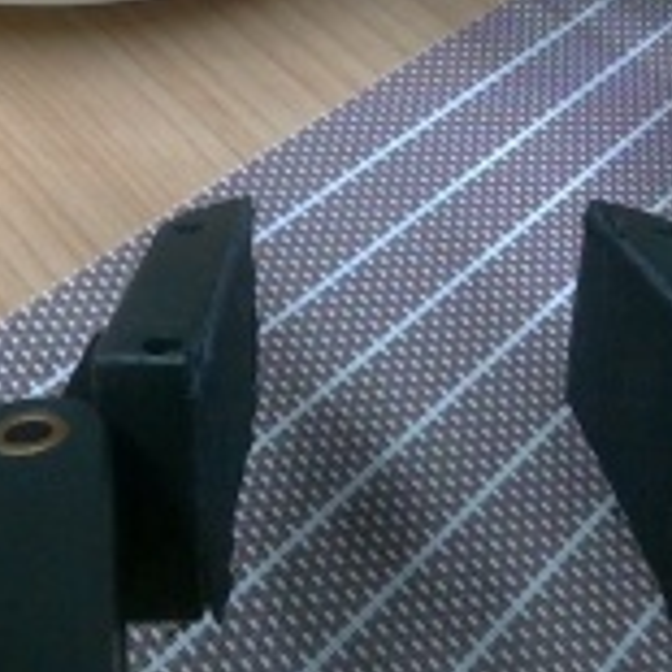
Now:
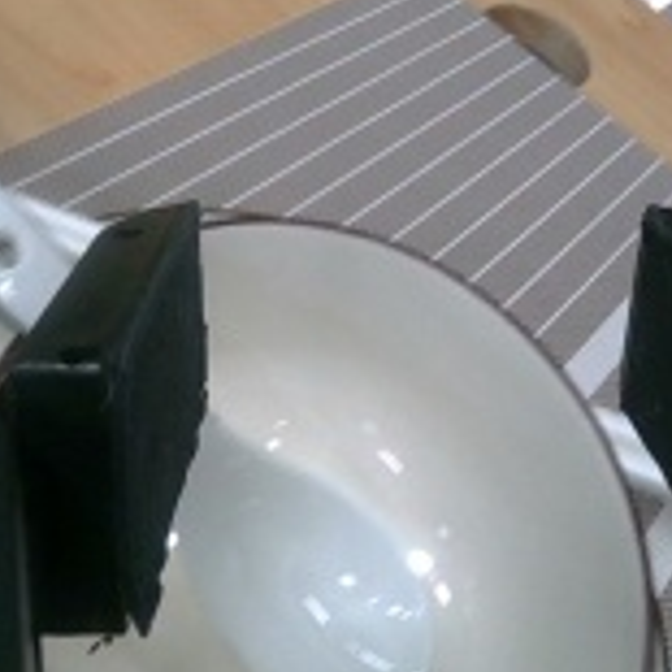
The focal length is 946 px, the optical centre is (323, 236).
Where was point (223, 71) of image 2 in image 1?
out of view
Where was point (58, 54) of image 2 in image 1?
out of view
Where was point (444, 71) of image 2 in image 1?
out of view
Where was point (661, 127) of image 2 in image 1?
out of view
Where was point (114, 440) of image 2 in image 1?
on the gripper
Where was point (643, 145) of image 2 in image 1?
out of view
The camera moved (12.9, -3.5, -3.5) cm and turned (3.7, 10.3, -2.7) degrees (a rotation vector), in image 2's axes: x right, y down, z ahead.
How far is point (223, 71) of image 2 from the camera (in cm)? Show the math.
Same point in image 1: out of view, so can't triangulate
Depth: about 31.2 cm
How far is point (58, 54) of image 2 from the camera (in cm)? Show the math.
Same point in image 1: out of view, so can't triangulate
Depth: about 29.5 cm
